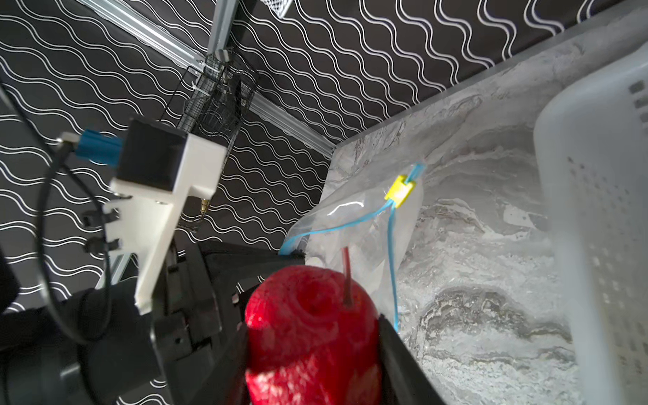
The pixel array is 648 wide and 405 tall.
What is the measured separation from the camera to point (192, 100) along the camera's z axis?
0.563m

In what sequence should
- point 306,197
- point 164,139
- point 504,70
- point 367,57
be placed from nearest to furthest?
point 164,139, point 504,70, point 367,57, point 306,197

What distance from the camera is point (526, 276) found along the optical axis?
25.7 cm

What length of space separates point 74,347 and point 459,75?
574mm

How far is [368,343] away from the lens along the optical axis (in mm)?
74

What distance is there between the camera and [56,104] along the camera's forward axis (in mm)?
442

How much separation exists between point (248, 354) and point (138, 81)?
0.683m

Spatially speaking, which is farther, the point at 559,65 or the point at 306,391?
the point at 559,65

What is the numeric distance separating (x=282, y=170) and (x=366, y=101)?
30.1 centimetres

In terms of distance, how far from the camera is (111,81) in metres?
0.498

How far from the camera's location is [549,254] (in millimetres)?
250

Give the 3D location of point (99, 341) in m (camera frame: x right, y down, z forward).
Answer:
(-0.117, 0.068, 0.119)

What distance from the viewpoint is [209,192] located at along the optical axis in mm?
132

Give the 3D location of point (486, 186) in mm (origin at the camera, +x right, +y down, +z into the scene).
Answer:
(214, -20, 324)

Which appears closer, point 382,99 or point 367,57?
point 367,57

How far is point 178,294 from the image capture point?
0.400ft

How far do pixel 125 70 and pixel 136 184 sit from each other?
1.993 ft
